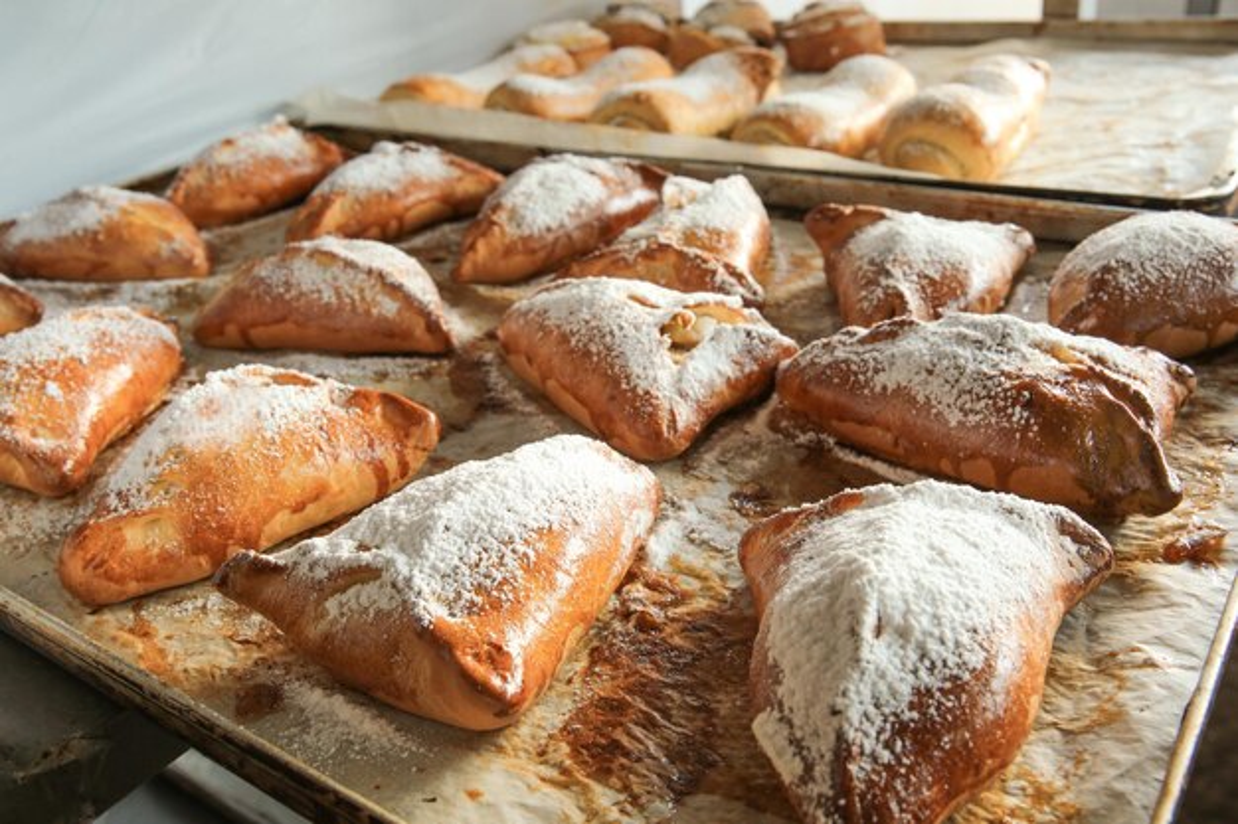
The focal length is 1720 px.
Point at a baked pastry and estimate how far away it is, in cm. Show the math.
Position in the image: (461, 577)
Endpoints: (291, 641), (655, 510)
Size in pixels = sqrt((655 - 291)^2 + (641 - 510)^2) = 387 px
Physical size: about 11.5 cm
Distance = focal length * physical size / size in pixels = 1720 * 11.5 / 387 = 51.1 cm
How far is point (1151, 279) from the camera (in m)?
0.640
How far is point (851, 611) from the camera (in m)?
0.468
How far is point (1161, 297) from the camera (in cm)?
63.5
